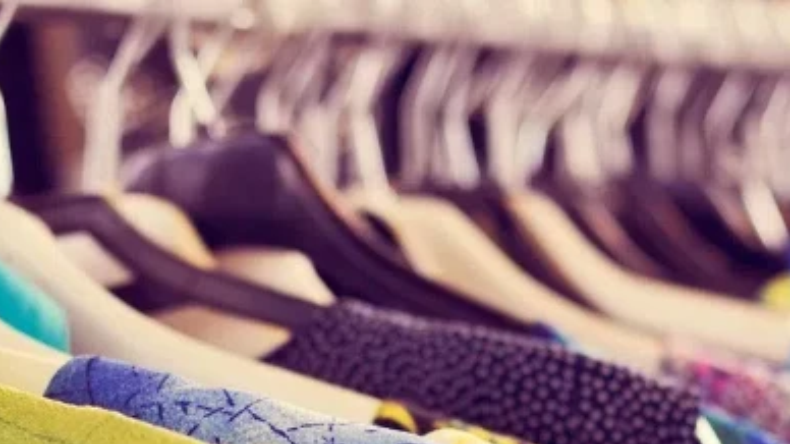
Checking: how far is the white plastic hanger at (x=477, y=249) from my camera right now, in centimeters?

~136.8 cm

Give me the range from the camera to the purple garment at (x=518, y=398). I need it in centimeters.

~115.1 cm

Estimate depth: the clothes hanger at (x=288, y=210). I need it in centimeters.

~128.2 cm

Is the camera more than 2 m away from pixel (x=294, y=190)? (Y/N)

N

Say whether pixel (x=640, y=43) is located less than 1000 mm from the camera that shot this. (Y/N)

N

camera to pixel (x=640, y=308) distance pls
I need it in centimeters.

~141.2 cm

